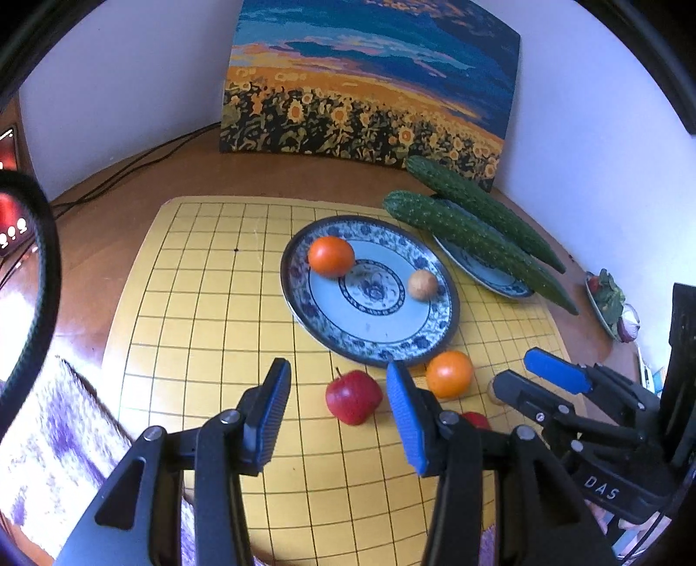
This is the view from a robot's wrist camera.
What's the depth of the spot at pixel <321, 355> in this frame (inches)? Format: JSON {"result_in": 6.9}
Which lies at a shorter distance from the camera: the spot at pixel <285, 325> or the spot at pixel <166, 397>? Format: JSON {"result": "spot at pixel <166, 397>"}
Would you say the spot at pixel <200, 330> lies more than 3 inches from where the camera is? Format: JSON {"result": true}
